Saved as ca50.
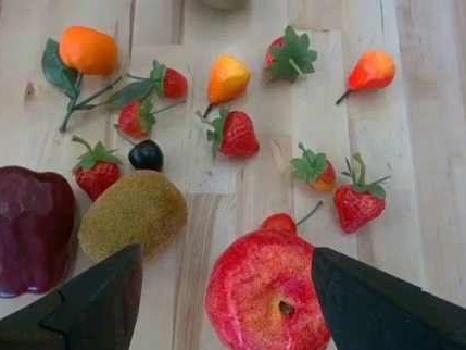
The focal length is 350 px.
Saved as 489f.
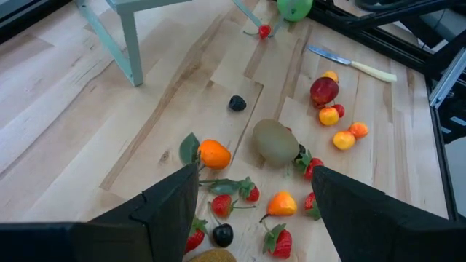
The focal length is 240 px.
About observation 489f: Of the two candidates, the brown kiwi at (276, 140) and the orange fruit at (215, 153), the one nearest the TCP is the orange fruit.
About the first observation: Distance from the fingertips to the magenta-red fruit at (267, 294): 85 mm.
